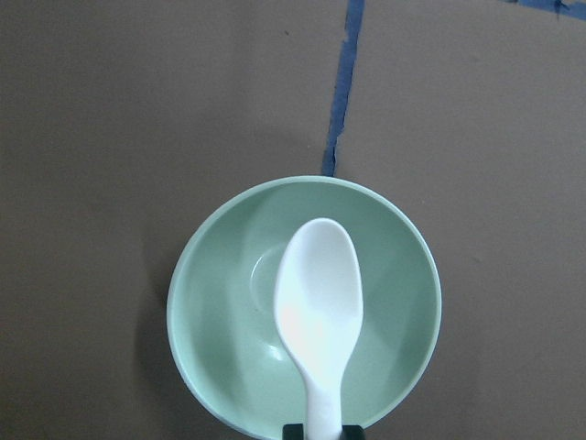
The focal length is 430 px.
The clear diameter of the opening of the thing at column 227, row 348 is 12.9 centimetres.
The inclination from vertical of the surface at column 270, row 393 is 36 degrees.
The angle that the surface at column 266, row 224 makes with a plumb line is 46 degrees.
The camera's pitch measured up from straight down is 10 degrees.
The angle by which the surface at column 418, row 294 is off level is 62 degrees.
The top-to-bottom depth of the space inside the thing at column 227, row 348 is 4.6 centimetres.
